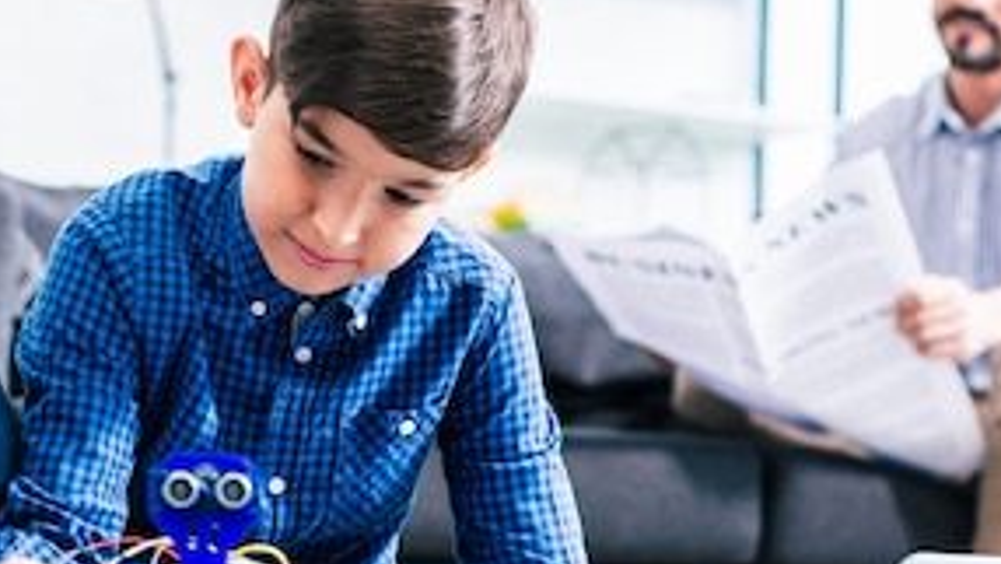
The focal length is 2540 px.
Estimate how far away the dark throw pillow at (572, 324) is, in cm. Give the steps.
Endpoints: (493, 236), (670, 425)
Physical size: about 28.8 cm
Apparent size = sqrt((670 - 493)^2 + (425 - 236)^2) = 259 px
Distance from the camera = focal length * physical size / apparent size = 2540 * 28.8 / 259 = 282.4 cm
